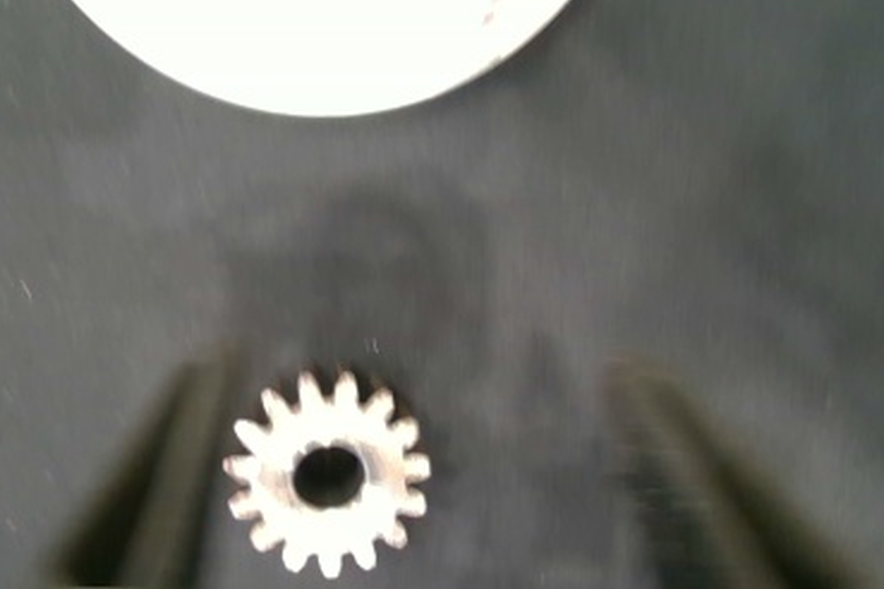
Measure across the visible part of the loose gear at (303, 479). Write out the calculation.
True size: about 4.2 cm
Edge pixels: (230, 498), (412, 452)
Size in the image = sqrt((412 - 230)^2 + (498 - 452)^2) = 188 px
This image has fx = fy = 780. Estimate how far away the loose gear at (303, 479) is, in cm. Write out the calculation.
Distance from the camera = focal length * true size / size in the image = 780 * 4.2 / 188 = 17.4 cm
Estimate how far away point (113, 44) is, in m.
0.165
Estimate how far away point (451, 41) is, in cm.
16.3
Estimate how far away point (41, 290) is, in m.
0.173
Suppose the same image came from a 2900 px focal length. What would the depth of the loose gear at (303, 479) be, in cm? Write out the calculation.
Distance from the camera = focal length * true size / size in the image = 2900 * 4.2 / 188 = 64.8 cm
